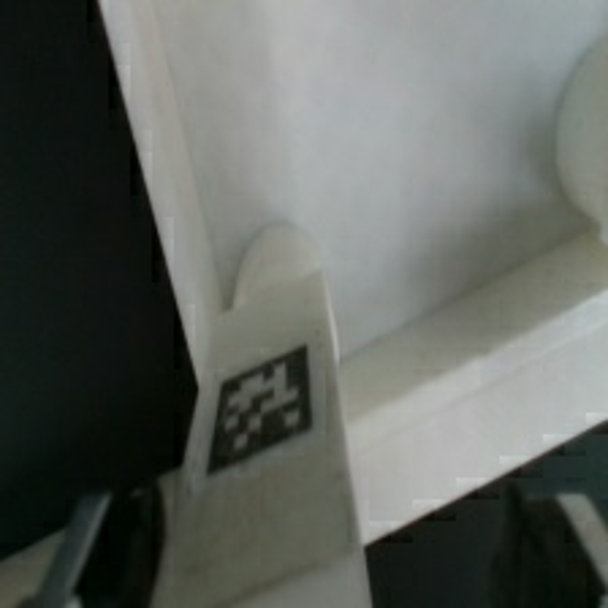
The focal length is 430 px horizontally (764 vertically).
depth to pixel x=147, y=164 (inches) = 4.5
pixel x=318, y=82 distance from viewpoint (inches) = 5.5
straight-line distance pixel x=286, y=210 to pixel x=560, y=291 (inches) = 3.6
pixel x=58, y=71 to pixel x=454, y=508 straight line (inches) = 6.7
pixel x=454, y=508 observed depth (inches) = 7.0
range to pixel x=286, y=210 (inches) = 5.8
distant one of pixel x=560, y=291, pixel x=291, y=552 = pixel x=560, y=291
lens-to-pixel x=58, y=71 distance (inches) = 5.3
